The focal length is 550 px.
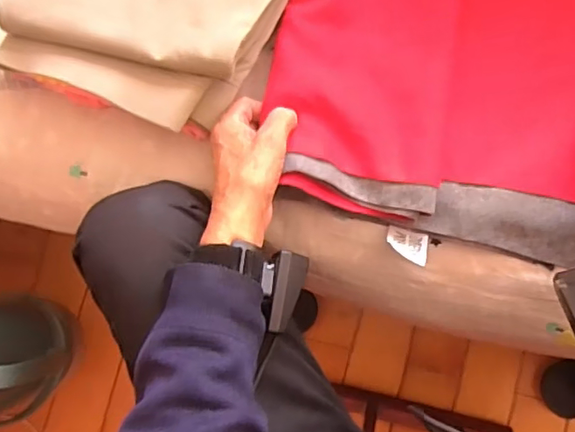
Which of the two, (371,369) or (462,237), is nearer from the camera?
(462,237)

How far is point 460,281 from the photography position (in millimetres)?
521

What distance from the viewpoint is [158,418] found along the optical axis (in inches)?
14.52

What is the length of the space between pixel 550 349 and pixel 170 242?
38.3 cm

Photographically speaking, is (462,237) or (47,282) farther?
(47,282)

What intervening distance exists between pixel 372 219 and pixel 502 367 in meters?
0.501

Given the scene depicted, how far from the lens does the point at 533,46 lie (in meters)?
0.519

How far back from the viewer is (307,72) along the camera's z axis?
0.507 meters

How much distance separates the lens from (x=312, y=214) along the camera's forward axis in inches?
20.39

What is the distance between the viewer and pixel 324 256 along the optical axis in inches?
21.08

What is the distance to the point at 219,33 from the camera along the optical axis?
472 mm

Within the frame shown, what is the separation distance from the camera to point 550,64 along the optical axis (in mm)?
519

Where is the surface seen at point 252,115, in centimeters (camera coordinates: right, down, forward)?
(-3.1, -9.4, 50.9)

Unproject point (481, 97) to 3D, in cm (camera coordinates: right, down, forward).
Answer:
(18.9, -11.5, 50.9)

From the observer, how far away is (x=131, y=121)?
539mm

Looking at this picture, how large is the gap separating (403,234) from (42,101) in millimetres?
376

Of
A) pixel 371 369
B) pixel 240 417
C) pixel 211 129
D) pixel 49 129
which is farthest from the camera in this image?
pixel 371 369

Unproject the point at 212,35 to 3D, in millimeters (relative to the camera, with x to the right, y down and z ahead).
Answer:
(-62, -156, 471)

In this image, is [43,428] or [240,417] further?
[43,428]

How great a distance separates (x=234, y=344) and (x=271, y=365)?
0.079 metres

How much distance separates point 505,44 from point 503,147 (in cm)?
10.5

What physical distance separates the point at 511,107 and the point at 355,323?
0.483m

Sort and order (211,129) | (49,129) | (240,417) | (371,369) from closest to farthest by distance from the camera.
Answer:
(240,417), (211,129), (49,129), (371,369)
